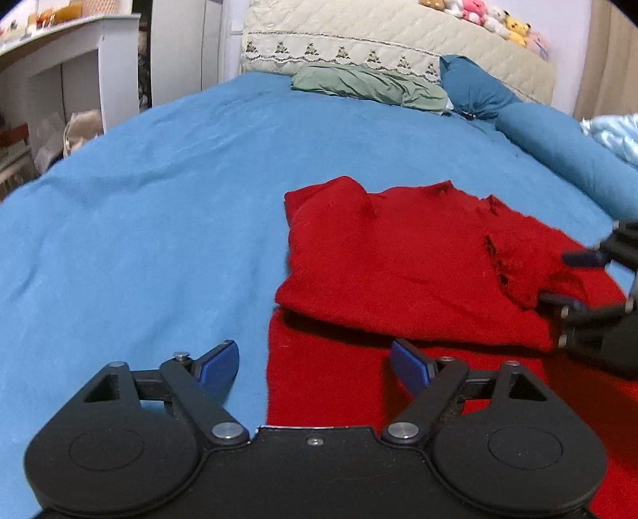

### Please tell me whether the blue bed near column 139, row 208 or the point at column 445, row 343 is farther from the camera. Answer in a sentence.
The blue bed near column 139, row 208 is deeper.

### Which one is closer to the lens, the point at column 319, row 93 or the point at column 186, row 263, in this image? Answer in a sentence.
That's the point at column 186, row 263.

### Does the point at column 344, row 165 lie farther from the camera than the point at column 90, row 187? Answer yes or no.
Yes.

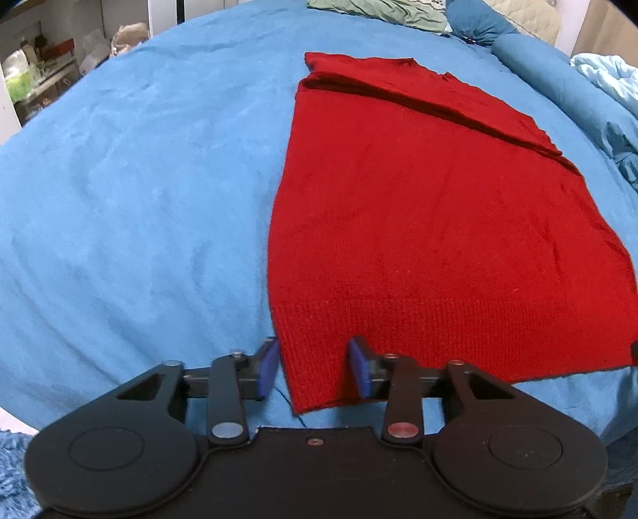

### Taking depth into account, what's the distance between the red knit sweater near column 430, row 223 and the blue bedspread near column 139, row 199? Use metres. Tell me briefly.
About 0.209 m, straight-line.

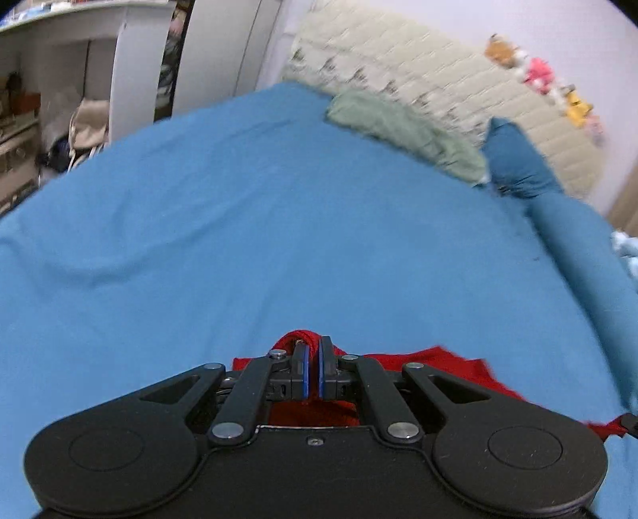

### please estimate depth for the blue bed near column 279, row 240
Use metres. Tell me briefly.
Looks like 0.357 m.

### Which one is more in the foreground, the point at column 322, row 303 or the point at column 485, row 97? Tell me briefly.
the point at column 322, row 303

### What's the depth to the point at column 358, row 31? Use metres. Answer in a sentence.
It's about 1.006 m away.

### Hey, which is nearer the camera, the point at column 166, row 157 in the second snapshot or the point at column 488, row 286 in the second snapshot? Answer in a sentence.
The point at column 488, row 286 in the second snapshot is nearer.

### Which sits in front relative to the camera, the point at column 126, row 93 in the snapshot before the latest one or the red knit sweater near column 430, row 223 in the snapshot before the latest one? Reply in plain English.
The red knit sweater near column 430, row 223 in the snapshot before the latest one, by the look of it.

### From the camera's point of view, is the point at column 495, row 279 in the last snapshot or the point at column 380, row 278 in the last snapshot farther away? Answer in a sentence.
The point at column 495, row 279 in the last snapshot is further.

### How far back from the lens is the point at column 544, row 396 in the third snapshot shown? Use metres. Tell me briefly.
Roughly 0.300 m from the viewpoint.

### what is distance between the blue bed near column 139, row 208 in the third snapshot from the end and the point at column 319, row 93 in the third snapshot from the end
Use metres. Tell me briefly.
Roughly 0.840 m.

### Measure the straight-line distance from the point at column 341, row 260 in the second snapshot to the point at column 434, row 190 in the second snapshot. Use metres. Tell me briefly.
0.112 m or so.

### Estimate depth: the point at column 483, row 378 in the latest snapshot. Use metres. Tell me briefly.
Roughly 0.284 m from the viewpoint.

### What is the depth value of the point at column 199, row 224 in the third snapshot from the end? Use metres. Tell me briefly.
Approximately 0.232 m.

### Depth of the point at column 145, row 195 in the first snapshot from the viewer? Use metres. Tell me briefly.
Around 0.257 m.

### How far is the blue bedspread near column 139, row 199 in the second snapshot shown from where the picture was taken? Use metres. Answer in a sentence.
It's roughly 0.177 m from the lens.

